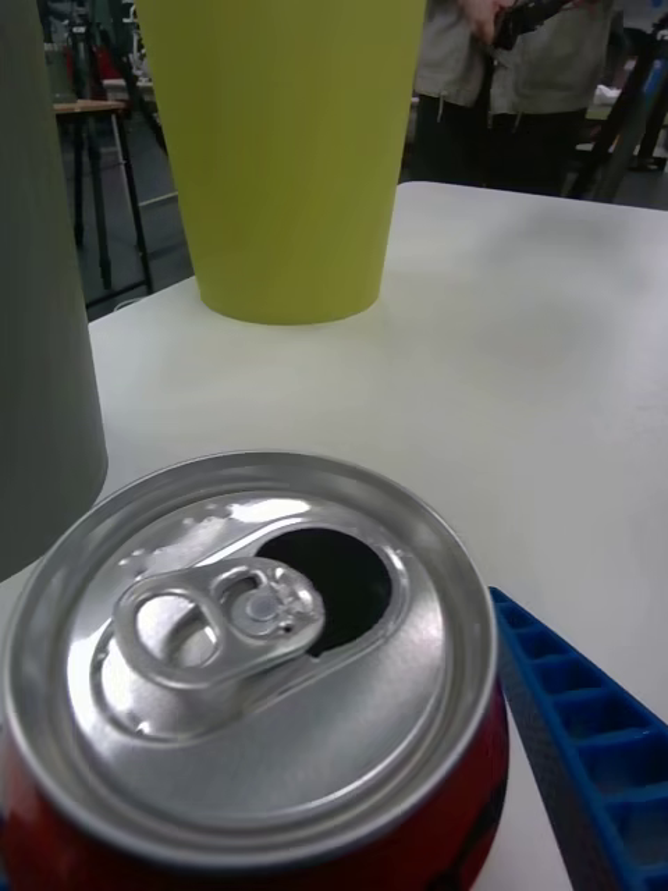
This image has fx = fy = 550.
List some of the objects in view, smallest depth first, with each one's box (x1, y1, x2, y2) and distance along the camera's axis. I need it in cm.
- gray cup: [0, 0, 107, 581], 22.6 cm
- yellow-green cup: [138, 0, 423, 324], 33.6 cm
- black tripod: [568, 15, 668, 202], 117.5 cm

